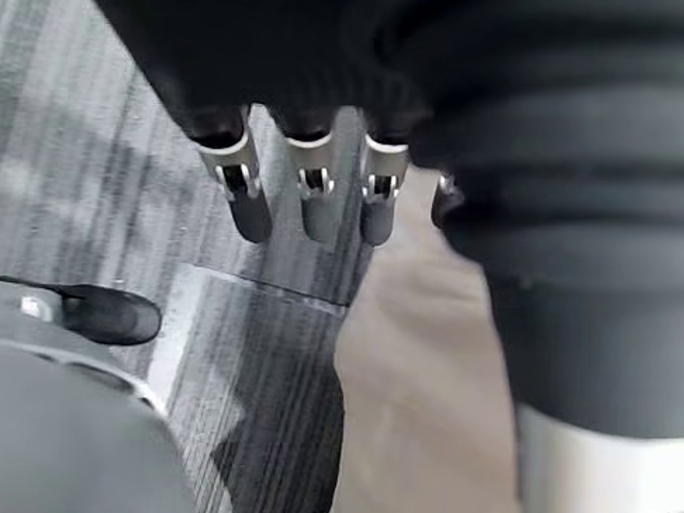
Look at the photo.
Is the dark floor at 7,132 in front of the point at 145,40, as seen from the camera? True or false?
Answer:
false
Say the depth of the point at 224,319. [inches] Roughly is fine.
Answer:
Approximately 22 in.
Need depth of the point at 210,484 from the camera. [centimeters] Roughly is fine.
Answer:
Maybe 55 cm.
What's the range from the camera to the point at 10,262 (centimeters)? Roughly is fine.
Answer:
Estimated at 48 cm.
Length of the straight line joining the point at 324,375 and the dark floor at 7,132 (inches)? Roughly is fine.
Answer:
Roughly 19 in.
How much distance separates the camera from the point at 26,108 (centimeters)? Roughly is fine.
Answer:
Looks like 48 cm.
